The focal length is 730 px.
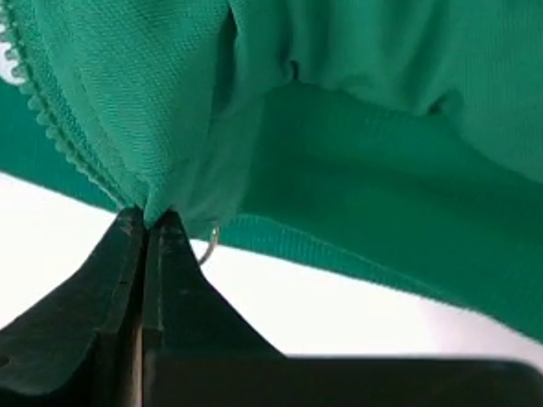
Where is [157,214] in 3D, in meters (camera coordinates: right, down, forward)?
(-0.022, 0.002, 0.140)

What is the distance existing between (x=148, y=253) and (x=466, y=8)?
0.085m

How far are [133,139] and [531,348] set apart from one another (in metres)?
0.127

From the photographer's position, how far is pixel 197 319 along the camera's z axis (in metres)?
0.089

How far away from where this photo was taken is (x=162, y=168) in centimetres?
14.2

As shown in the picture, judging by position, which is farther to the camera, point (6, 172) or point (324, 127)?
point (6, 172)

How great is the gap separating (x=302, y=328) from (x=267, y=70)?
0.100 m

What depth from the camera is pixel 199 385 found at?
0.110 ft

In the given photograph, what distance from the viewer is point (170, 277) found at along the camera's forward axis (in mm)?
105

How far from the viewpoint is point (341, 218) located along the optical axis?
18.2 centimetres

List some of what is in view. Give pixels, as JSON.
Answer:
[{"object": "zipper teeth", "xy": [2, 15]}]

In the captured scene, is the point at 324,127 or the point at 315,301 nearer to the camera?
the point at 324,127

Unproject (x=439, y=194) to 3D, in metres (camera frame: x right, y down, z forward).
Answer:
(0.038, -0.003, 0.175)

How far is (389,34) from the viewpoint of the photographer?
0.155 m

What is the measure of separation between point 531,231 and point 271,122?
2.54 inches

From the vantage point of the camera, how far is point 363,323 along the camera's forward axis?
224 millimetres

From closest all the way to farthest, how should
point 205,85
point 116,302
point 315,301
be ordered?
point 116,302 → point 205,85 → point 315,301

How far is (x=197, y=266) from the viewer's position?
0.366ft
